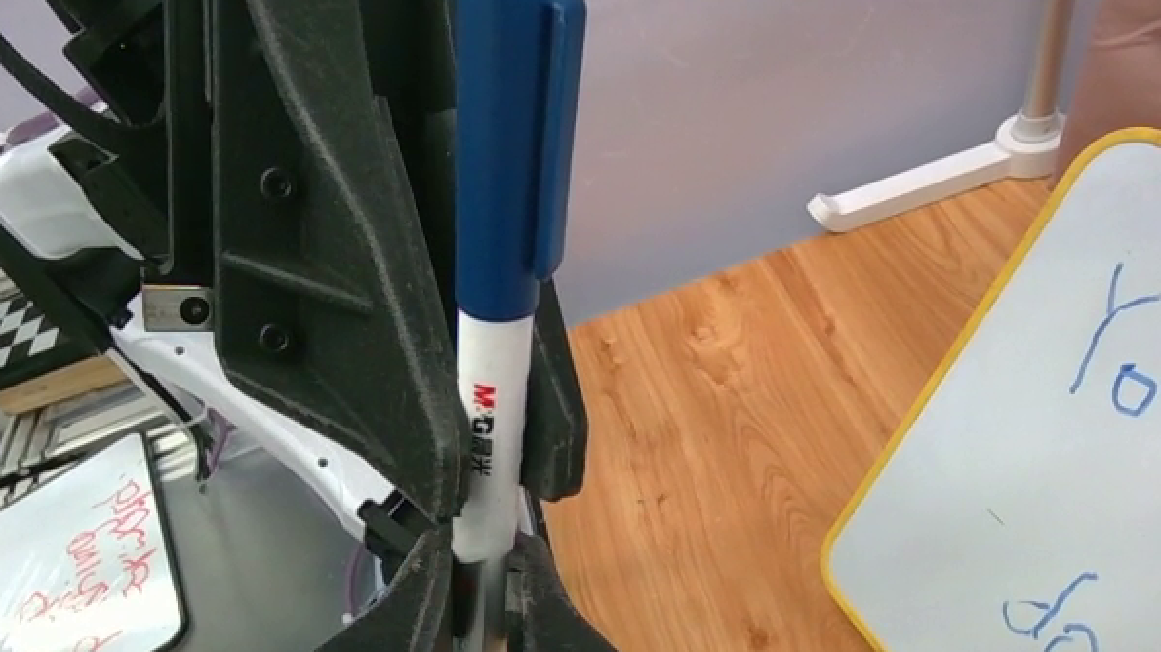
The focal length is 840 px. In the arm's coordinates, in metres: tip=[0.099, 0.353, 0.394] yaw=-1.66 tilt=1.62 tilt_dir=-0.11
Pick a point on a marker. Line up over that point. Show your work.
Marker: at (520, 32)
Where the gripper would land: (487, 556)
Offset right in the image ~ 0.031 m
Offset up in the image ~ 0.006 m
Image right, in the arm's axes = (cos(yaw), sin(yaw)) = (cos(-1.66), sin(-1.66)) = (-0.089, -0.996)
Image up, in the arm's axes = (-sin(yaw), cos(yaw)) = (0.996, -0.089)
Move = offset right * image right + offset up * image up = 0.031 * (-0.089, -0.996) + 0.006 * (0.996, -0.089) = (0.003, -0.031) m
Goal = tip + move = (0.099, 0.353) + (0.003, -0.031) = (0.102, 0.322) m
Length of the move = sqrt(0.003**2 + (-0.031)**2) = 0.031 m
Lined up before the move (within 0.02 m)? 0.031 >= 0.02, so no
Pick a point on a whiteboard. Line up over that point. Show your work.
Whiteboard: at (1089, 557)
Where the gripper would land: (487, 556)
Offset right in the image ~ 0.192 m
Offset up in the image ~ 0.126 m
Image right, in the arm's axes = (cos(yaw), sin(yaw)) = (cos(-1.66), sin(-1.66)) = (-0.089, -0.996)
Image up, in the arm's axes = (-sin(yaw), cos(yaw)) = (0.996, -0.089)
Move = offset right * image right + offset up * image up = 0.192 * (-0.089, -0.996) + 0.126 * (0.996, -0.089) = (0.108, -0.202) m
Goal = tip + move = (0.099, 0.353) + (0.108, -0.202) = (0.207, 0.151) m
Length of the move = sqrt(0.108**2 + (-0.202)**2) = 0.229 m
Lined up before the move (within 0.02 m)? 0.229 >= 0.02, so no
